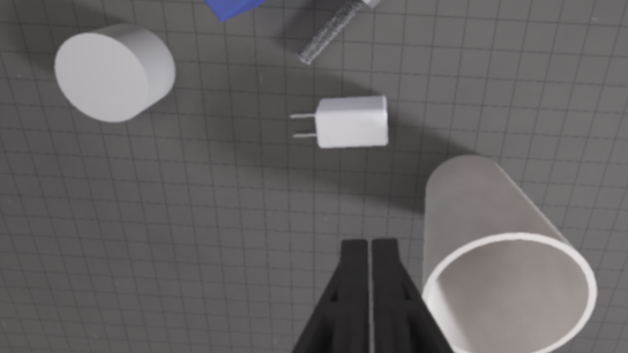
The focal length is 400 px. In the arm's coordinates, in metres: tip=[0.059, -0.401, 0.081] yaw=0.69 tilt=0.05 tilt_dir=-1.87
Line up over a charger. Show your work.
Charger: at (348, 121)
Spot straight below the gripper: (375, 85)
Gap right in the image ≈ -0.015 m
Gap up in the image ≈ -0.012 m
Image right, in the arm's axes = (cos(yaw), sin(yaw)) = (cos(0.69), sin(0.69)) = (0.771, 0.637)
Image up, in the arm's axes = (-sin(yaw), cos(yaw)) = (-0.637, 0.771)
Move = gap right * image right + gap up * image up = -0.015 * (0.771, 0.637) + (-0.012) * (-0.637, 0.771) = (-0.004, -0.019) m
New position = tip + move = (0.059, -0.401) + (-0.004, -0.019) = (0.055, -0.420) m
Distance to move = sqrt((-0.004)^2 + (-0.019)^2) = 0.019 m
Already lined up (within 0.02 m)? 0.019 < 0.02, so yes
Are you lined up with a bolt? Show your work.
Bolt: at (343, 16)
Spot straight below the gripper: (375, 85)
Gap right in the image ≈ -0.016 m
Gap up in the image ≈ 0.043 m
Image right, in the arm's axes = (cos(yaw), sin(yaw)) = (cos(0.69), sin(0.69)) = (0.771, 0.637)
Image up, in the arm's axes = (-sin(yaw), cos(yaw)) = (-0.637, 0.771)
Move = gap right * image right + gap up * image up = -0.016 * (0.771, 0.637) + 0.043 * (-0.637, 0.771) = (-0.040, 0.023) m
New position = tip + move = (0.059, -0.401) + (-0.040, 0.023) = (0.019, -0.378) m
Distance to move = sqrt((-0.040)^2 + 0.023^2) = 0.046 m
Lined up (within 0.02 m)? 0.046 >= 0.02, so no
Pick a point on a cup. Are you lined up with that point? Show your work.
Cup: at (502, 277)
Spot straight below the gripper: (375, 85)
Gap right in the image ≈ 0.074 m
Gap up in the image ≈ -0.104 m
Image right, in the arm's axes = (cos(yaw), sin(yaw)) = (cos(0.69), sin(0.69)) = (0.771, 0.637)
Image up, in the arm's axes = (-sin(yaw), cos(yaw)) = (-0.637, 0.771)
Move = gap right * image right + gap up * image up = 0.074 * (0.771, 0.637) + (-0.104) * (-0.637, 0.771) = (0.123, -0.033) m
New position = tip + move = (0.059, -0.401) + (0.123, -0.033) = (0.182, -0.434) m
Distance to move = sqrt(0.123^2 + (-0.033)^2) = 0.127 m
Lined up (within 0.02 m)? 0.127 >= 0.02, so no
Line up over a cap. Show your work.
Cap: at (114, 72)
Spot straight below the gripper: (375, 85)
Gap right in the image ≈ -0.138 m
Gap up in the image ≈ 0.019 m
Image right, in the arm's axes = (cos(yaw), sin(yaw)) = (cos(0.69), sin(0.69)) = (0.771, 0.637)
Image up, in the arm's axes = (-sin(yaw), cos(yaw)) = (-0.637, 0.771)
Move = gap right * image right + gap up * image up = -0.138 * (0.771, 0.637) + 0.019 * (-0.637, 0.771) = (-0.119, -0.073) m
New position = tip + move = (0.059, -0.401) + (-0.119, -0.073) = (-0.060, -0.474) m
Distance to move = sqrt((-0.119)^2 + (-0.073)^2) = 0.140 m
Already lined up (within 0.02 m)? 0.140 >= 0.02, so no
